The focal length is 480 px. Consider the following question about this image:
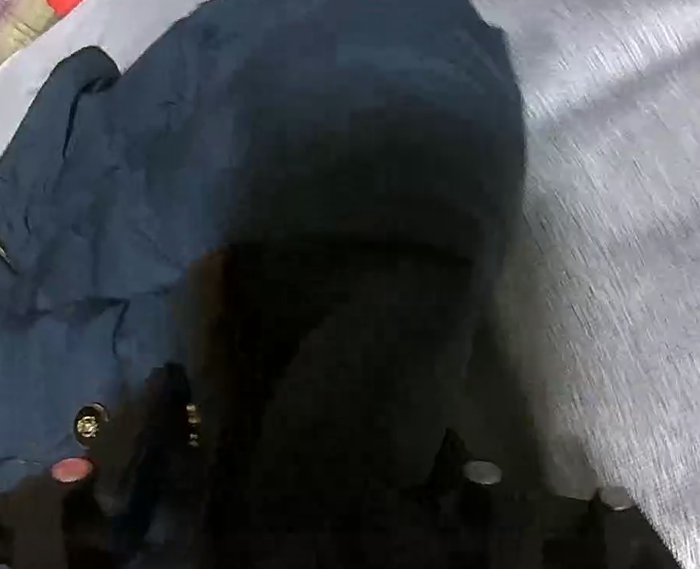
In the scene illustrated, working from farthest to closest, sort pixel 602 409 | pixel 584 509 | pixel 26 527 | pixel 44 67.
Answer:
pixel 44 67 > pixel 602 409 > pixel 584 509 > pixel 26 527

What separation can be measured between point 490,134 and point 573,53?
47 millimetres

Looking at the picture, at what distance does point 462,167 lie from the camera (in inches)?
4.62

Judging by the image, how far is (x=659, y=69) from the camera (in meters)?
0.110

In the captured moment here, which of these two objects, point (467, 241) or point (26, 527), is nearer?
point (26, 527)

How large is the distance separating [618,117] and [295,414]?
11.7 cm

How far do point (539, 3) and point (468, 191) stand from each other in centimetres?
8.4

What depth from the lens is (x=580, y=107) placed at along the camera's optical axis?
4.78 inches

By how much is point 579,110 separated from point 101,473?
150mm

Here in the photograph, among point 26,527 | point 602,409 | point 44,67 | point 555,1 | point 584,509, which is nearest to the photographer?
point 26,527

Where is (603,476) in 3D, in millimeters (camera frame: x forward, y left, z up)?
(97, -63, -46)

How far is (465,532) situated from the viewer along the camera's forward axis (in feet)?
0.237

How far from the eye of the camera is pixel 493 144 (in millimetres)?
119

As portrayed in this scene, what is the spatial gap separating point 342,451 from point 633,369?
0.240 feet

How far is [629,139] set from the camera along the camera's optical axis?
0.368 feet

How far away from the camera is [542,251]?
0.120m

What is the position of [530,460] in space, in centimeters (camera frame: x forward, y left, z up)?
(10.7, -4.6, -4.4)

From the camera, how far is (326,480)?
0.280ft

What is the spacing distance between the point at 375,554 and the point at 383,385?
0.114 feet

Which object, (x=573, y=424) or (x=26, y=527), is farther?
(x=573, y=424)

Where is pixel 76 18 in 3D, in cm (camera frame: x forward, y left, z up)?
(43.1, 31.6, 31.9)

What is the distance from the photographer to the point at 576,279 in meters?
0.114

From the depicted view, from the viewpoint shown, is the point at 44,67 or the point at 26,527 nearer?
the point at 26,527
